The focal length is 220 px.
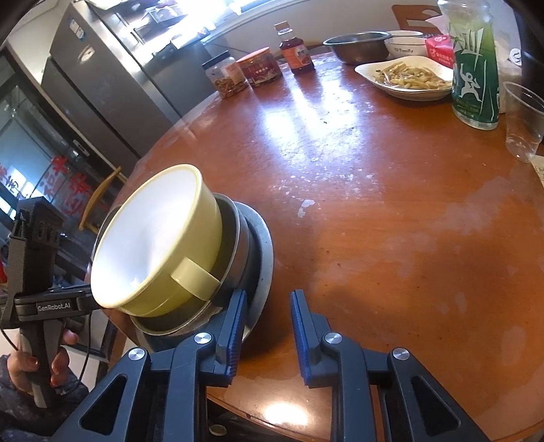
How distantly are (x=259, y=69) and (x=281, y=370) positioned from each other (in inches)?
24.38

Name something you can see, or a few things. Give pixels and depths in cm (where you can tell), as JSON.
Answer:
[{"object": "white bowl", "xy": [404, 45]}, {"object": "steel bowl", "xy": [359, 45]}, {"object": "sauce bottle", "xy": [296, 49], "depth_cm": 41.3}, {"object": "plastic cup", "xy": [525, 121]}, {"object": "green bottle", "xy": [474, 71]}, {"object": "round wooden table", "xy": [382, 207], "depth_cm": 17.0}]

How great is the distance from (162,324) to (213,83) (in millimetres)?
675

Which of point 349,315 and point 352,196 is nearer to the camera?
point 349,315

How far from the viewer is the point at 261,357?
140mm

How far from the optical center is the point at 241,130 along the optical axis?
1.246 ft

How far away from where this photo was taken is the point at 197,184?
0.384 feet

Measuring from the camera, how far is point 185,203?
12.2 centimetres

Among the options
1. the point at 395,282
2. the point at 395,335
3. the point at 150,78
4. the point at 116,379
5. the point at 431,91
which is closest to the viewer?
the point at 116,379

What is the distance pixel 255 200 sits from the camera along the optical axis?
0.801ft

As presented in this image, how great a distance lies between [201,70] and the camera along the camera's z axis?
1.089 meters

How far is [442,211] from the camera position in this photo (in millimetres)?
141

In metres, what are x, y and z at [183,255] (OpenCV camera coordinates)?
(-0.042, 0.016, 0.099)

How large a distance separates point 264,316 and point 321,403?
8.0 cm

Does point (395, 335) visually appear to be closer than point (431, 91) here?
Yes

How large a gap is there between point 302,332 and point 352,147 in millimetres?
210

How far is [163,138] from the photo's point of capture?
66.3 centimetres

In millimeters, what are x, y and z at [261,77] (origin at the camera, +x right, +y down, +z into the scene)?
(-28, -384, 502)
